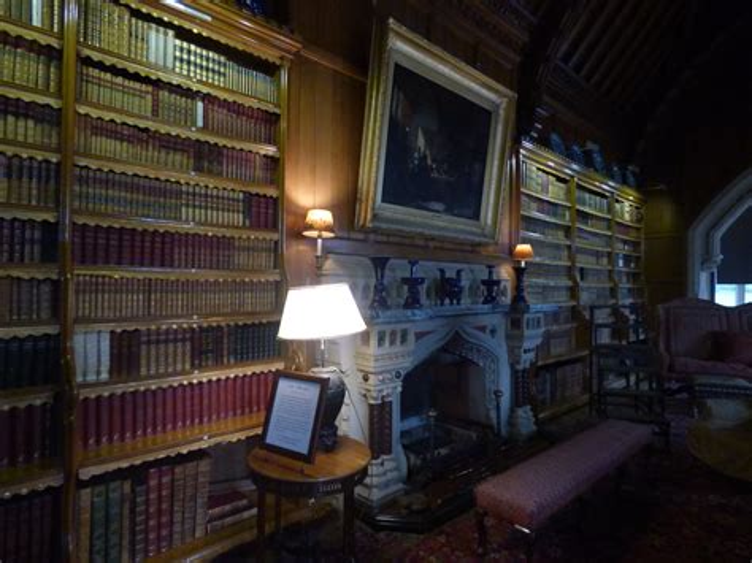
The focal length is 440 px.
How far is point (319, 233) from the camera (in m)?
2.441
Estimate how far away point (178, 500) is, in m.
1.989
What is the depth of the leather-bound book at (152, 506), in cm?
191.5
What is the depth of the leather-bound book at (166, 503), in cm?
195.1
